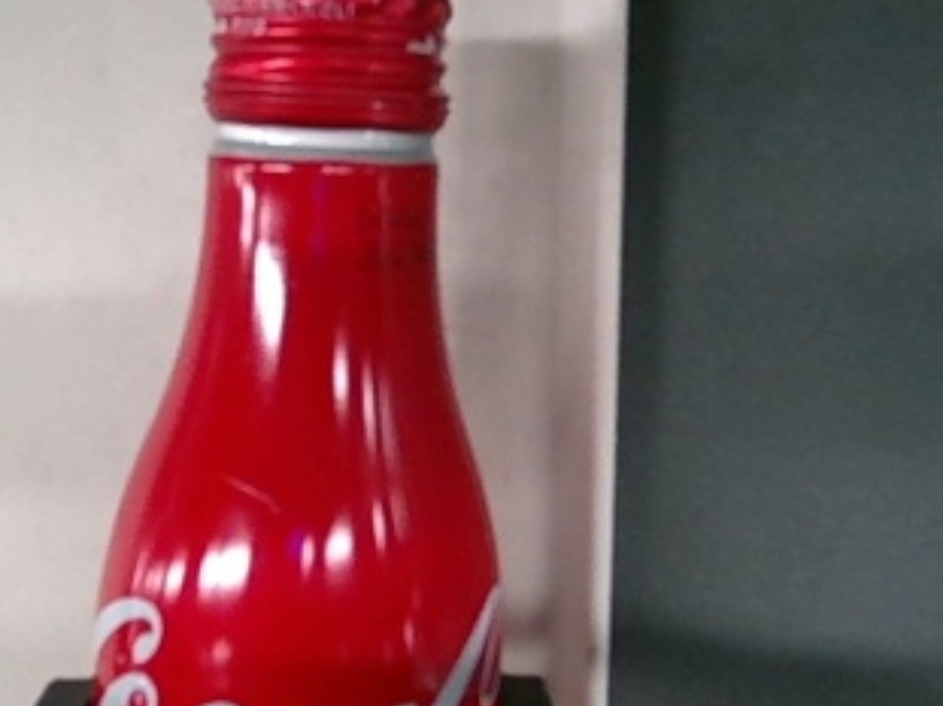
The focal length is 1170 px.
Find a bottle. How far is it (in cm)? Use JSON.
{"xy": [301, 607], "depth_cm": 12.0}
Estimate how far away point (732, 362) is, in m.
0.18
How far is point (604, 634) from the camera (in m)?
0.18
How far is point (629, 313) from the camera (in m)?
0.18
